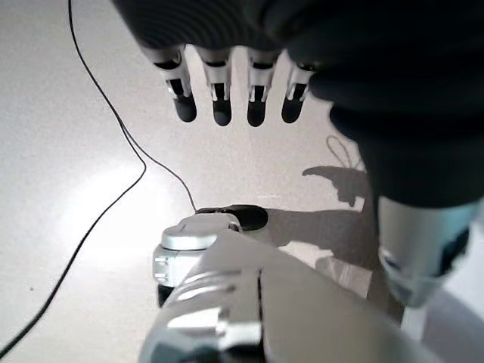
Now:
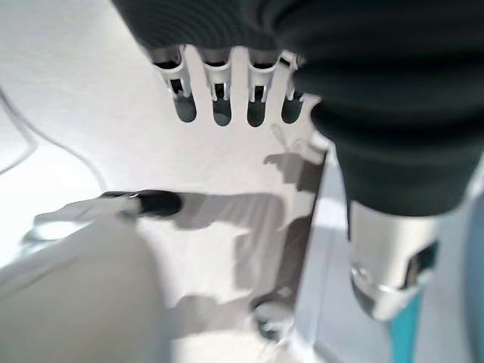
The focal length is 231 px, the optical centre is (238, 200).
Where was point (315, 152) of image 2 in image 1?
hidden
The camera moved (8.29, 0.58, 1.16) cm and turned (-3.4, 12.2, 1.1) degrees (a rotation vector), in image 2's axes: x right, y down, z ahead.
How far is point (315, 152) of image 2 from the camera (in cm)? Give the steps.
In image 1: hidden, so can't triangulate
Estimated depth ≈ 62.8 cm
